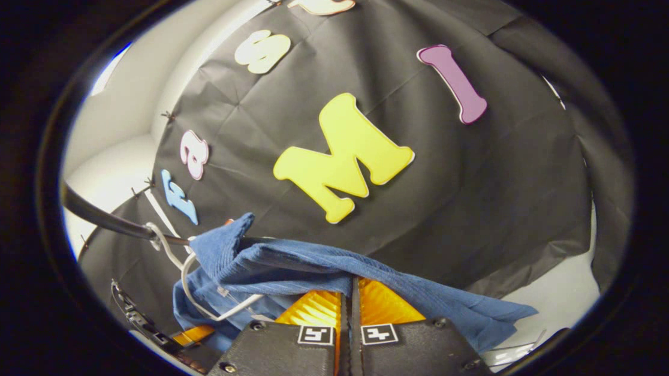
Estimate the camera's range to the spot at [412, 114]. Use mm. Depth: 456 mm.
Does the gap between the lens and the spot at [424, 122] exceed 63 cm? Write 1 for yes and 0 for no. 0
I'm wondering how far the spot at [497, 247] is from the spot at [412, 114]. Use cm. Estimated: 70.6 cm.
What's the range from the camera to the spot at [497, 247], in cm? I'd estimate 55.2 cm.
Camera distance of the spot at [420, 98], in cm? Around 43.5 cm.
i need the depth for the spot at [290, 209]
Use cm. Close to 63.3 cm.
